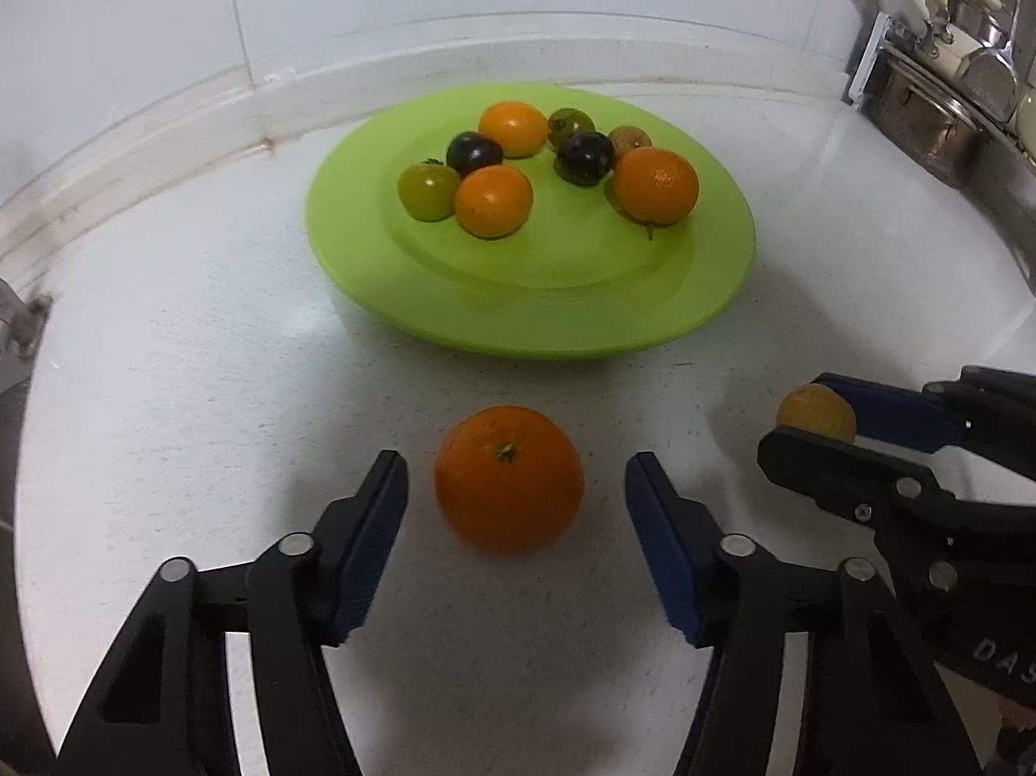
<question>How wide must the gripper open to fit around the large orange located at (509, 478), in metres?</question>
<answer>0.039m</answer>
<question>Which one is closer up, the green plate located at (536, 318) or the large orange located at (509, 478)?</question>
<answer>The large orange</answer>
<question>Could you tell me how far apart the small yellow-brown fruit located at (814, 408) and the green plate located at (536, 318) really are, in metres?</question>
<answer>0.096m</answer>
